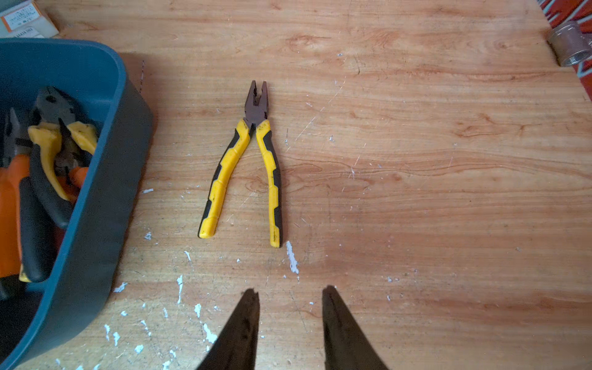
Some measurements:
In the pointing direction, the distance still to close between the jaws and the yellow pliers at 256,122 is 16.3 cm.
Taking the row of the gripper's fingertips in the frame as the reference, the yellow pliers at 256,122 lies above it.
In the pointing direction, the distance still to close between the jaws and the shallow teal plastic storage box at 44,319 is 1.5 cm.
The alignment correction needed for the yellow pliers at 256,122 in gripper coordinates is 3.9 cm to the left and 4.1 cm up.
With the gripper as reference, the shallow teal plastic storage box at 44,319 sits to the left.
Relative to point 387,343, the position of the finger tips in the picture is higher.
